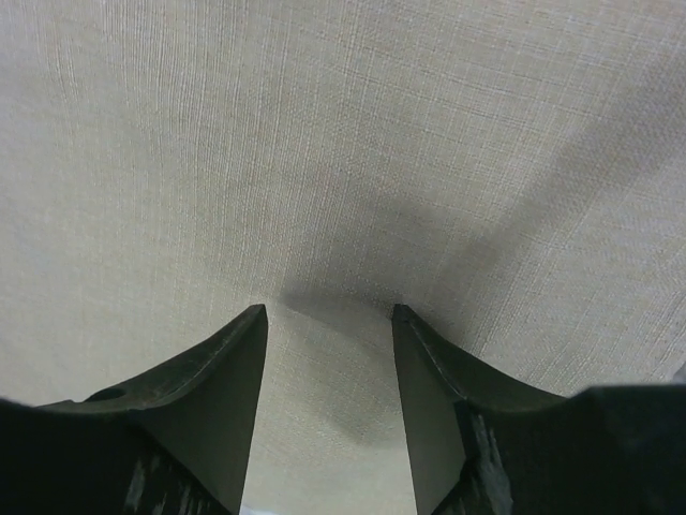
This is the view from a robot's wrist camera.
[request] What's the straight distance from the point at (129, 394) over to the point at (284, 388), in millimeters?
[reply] Around 111 mm.
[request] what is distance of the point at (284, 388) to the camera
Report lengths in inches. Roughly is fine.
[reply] Around 7 in.
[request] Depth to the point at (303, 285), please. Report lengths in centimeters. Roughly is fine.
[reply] Around 15 cm.
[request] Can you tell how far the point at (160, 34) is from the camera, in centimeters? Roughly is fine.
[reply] Around 12 cm.
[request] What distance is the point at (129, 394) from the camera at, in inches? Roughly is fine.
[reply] Around 3 in.
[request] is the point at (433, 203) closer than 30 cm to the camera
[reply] Yes.
